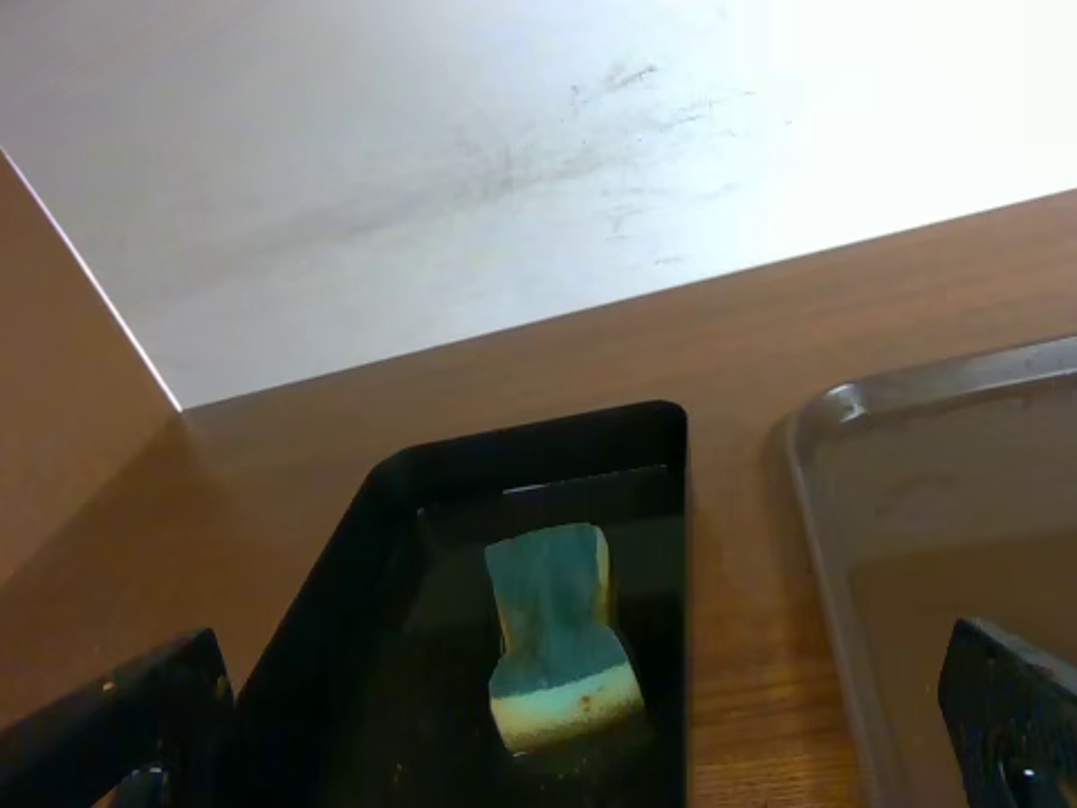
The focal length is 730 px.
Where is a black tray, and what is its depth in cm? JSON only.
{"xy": [366, 730], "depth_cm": 31.4}
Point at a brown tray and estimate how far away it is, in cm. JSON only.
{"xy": [1053, 483], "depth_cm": 31.3}
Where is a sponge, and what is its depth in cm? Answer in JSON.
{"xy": [566, 692], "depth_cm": 26.7}
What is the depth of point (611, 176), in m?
0.572
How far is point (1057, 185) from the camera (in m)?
0.545
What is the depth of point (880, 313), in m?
0.479
